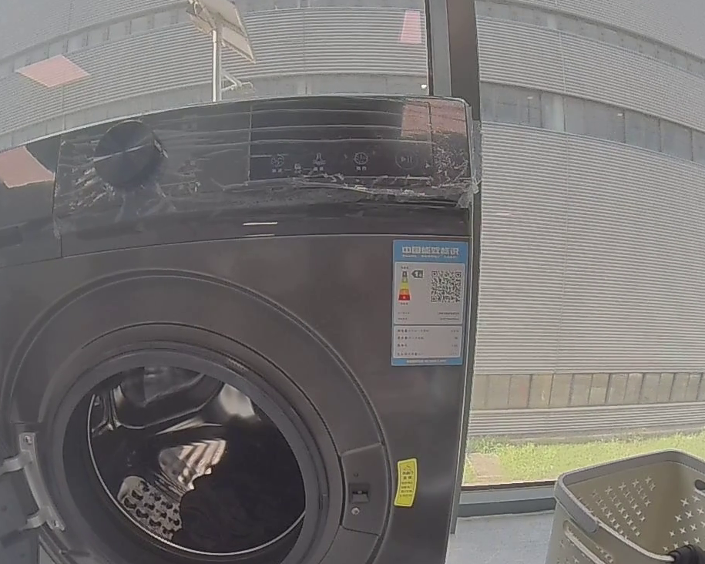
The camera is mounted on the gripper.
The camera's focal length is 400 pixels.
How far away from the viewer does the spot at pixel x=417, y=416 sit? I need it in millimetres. 358mm
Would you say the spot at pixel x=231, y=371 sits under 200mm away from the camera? no
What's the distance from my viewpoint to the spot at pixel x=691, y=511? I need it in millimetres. 579mm
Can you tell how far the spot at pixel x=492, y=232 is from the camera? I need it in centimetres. 100.1cm
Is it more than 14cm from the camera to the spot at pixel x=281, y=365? yes
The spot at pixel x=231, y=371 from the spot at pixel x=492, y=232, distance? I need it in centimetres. 82.3cm
